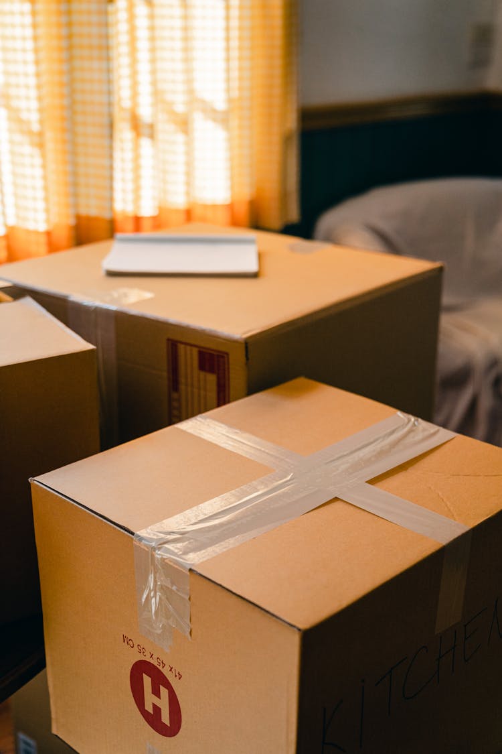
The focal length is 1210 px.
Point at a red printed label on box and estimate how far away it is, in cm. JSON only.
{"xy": [195, 379], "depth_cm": 190.2}
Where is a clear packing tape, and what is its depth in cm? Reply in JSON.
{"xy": [285, 505], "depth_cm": 155.4}
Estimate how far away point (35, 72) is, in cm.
256.7
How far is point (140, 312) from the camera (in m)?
1.942
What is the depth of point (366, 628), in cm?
142.7
